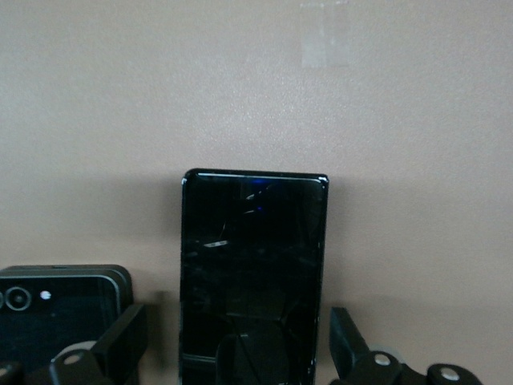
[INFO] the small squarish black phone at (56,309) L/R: left
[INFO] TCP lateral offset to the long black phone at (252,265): right 7 mm
